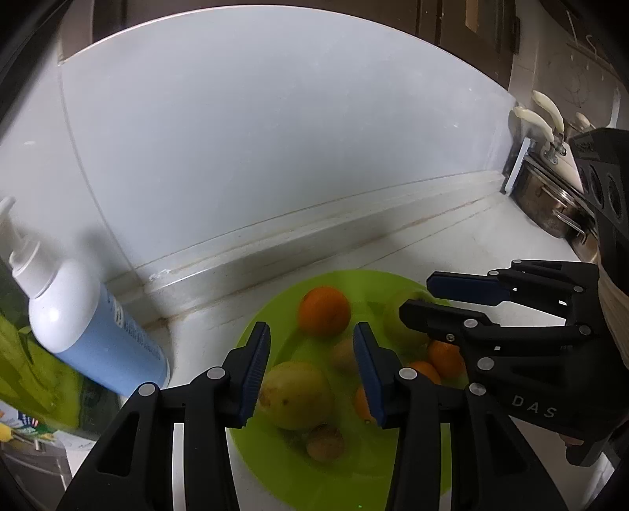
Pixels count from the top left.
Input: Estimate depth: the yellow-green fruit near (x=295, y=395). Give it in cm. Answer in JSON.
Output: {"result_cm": 12.5}
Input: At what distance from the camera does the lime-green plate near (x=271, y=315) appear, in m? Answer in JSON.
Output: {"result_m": 0.198}
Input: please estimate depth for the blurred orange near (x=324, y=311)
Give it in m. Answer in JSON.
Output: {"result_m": 0.176}
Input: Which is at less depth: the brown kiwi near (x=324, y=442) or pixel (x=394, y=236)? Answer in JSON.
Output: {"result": "brown kiwi near (x=324, y=442)"}
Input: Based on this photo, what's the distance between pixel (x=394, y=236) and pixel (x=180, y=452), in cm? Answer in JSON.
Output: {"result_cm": 33.3}
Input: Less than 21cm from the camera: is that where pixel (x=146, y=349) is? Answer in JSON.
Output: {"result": true}
